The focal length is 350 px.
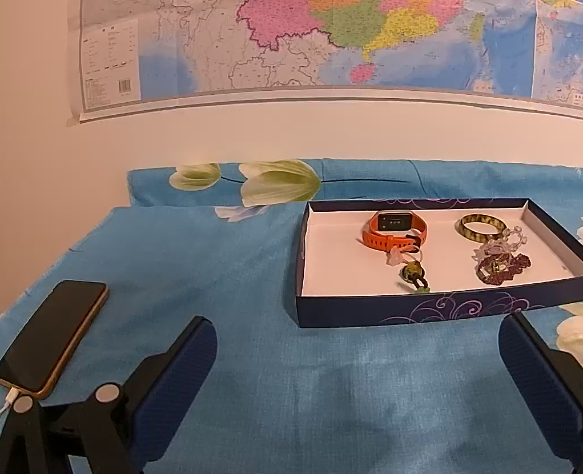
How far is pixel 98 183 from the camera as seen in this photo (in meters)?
0.593

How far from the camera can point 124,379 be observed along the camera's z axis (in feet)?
0.761

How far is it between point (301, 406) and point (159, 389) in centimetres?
15.6

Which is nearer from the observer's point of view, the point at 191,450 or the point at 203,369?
the point at 203,369

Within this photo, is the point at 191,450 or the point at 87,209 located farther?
the point at 87,209

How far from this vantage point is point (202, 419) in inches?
8.00

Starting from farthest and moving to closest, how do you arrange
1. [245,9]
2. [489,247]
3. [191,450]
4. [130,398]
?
[245,9]
[489,247]
[191,450]
[130,398]

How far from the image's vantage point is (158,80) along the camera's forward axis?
1.629ft

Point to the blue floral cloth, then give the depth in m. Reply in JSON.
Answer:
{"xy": [354, 420], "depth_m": 0.196}

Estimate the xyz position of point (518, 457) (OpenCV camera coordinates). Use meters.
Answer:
(0.125, 0.135, 0.145)

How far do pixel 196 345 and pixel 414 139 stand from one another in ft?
1.575

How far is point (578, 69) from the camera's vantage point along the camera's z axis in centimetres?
38.6

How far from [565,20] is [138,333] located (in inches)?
28.01

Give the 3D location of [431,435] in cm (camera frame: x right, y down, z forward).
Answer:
(7.9, 12.3, 17.6)

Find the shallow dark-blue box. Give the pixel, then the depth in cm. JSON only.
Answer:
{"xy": [445, 309], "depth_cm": 25.6}

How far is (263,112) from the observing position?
1.649 feet

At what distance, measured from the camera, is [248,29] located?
44.7 cm

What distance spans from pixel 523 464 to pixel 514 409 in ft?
0.143

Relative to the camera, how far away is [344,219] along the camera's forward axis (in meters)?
0.420
